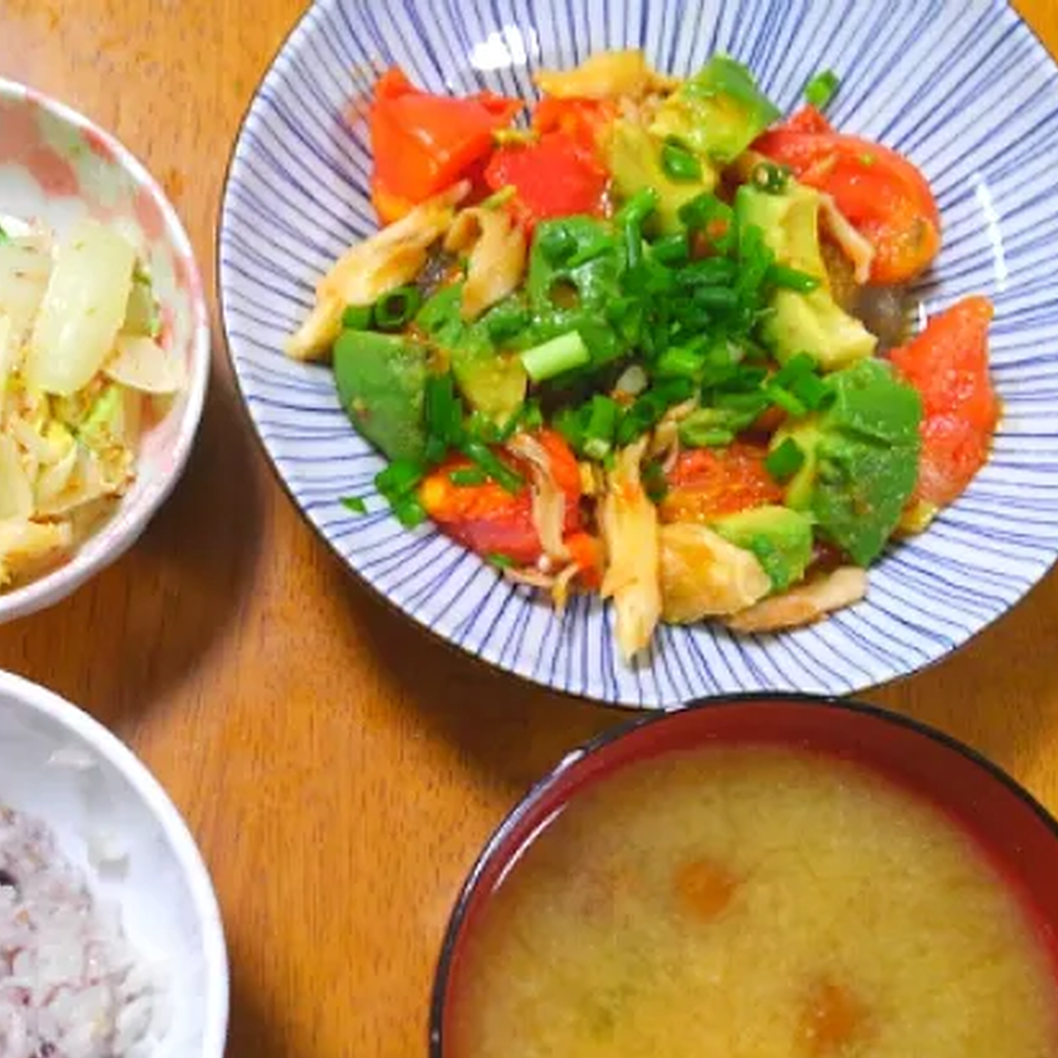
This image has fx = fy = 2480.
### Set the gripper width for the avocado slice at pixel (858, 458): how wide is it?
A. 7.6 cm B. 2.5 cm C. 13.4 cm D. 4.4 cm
B

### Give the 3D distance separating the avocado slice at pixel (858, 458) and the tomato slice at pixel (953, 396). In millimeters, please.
25 mm.

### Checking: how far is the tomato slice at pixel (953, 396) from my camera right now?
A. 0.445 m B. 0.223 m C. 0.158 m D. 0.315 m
A

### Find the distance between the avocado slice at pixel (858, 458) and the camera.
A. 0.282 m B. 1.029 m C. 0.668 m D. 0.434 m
D

